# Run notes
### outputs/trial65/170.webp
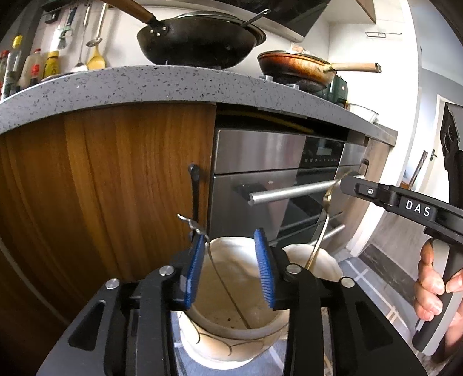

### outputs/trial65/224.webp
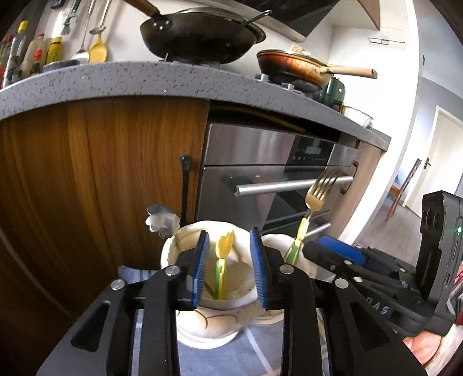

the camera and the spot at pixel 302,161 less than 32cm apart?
No

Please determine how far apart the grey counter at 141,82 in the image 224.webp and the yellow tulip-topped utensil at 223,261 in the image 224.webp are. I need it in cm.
21.4

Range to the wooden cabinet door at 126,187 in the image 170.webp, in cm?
23.1

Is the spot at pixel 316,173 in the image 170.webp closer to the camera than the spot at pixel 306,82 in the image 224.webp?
Yes

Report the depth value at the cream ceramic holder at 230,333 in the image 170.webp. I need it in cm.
7.8

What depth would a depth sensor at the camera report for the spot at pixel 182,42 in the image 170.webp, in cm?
31.0

